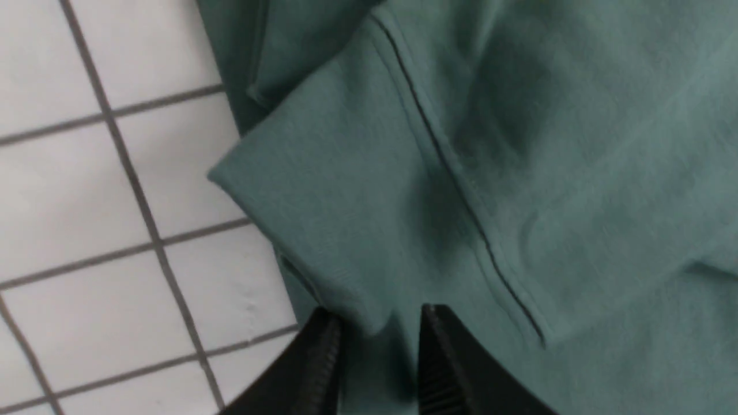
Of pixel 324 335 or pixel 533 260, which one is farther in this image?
pixel 533 260

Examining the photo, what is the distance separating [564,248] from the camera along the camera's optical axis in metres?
0.18

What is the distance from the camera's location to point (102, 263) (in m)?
0.16

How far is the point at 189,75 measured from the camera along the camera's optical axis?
155mm

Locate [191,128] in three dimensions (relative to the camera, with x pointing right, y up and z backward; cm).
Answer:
(-5.5, 2.6, -15.8)

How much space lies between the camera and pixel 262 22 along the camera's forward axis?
15.0 centimetres

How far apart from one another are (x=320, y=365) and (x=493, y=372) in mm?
29

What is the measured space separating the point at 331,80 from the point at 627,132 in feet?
0.31

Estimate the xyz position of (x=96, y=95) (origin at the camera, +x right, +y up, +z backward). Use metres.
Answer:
(-0.081, 0.035, -0.153)

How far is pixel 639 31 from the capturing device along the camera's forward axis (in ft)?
0.53

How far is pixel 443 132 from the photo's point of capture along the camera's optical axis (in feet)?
0.54

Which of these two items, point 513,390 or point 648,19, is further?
point 648,19

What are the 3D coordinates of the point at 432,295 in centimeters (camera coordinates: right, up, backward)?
(1.9, -2.7, -17.0)

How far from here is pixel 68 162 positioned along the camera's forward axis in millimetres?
157

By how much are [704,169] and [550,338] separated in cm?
7.7

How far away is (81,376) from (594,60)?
192 mm

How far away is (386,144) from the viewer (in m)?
0.16

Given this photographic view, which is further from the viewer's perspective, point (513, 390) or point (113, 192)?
point (113, 192)

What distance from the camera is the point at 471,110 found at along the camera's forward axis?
0.543ft

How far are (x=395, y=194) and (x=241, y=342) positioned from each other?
2.91 inches

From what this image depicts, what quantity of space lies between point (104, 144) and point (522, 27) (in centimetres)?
13.1
